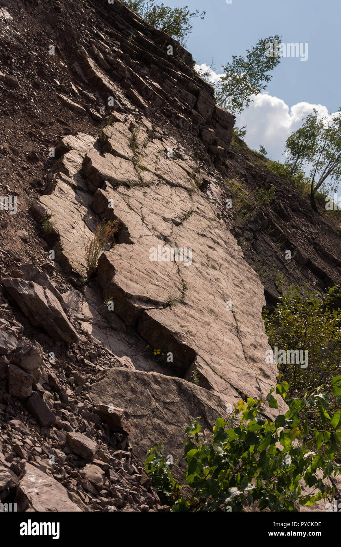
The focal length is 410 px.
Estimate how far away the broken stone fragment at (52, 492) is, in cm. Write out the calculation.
Edges: (18, 509), (81, 509)
Actual size: about 34.9 cm
Apparent size = 81 - 18 = 63 px
Depth = focal length * actual size / apparent size = 410 * 34.9 / 63 = 227.1 cm
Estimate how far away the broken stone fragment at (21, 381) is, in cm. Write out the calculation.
Edges: (19, 367), (19, 398)
Actual size: about 21.6 cm
Apparent size = 398 - 367 = 31 px
Depth = focal length * actual size / apparent size = 410 * 21.6 / 31 = 285.7 cm
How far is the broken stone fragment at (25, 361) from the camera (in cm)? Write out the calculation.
Edges: (34, 340), (34, 382)
Actual size: about 30.0 cm
Apparent size = 382 - 340 = 42 px
Depth = focal length * actual size / apparent size = 410 * 30.0 / 42 = 292.9 cm
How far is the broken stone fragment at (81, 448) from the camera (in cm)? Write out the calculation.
Edges: (65, 436), (95, 454)
Actual size: about 24.2 cm
Apparent size = sqrt((95 - 65)^2 + (454 - 436)^2) = 35 px
Depth = focal length * actual size / apparent size = 410 * 24.2 / 35 = 283.5 cm
